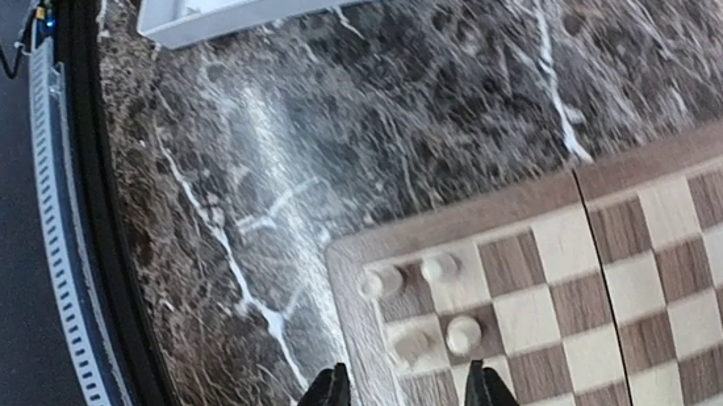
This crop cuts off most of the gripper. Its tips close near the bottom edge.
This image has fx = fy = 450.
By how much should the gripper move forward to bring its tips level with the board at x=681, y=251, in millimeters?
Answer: 99 millimeters.
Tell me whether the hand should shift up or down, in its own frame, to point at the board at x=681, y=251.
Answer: Down.
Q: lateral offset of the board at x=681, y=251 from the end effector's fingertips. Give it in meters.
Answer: Right by 0.142 meters.
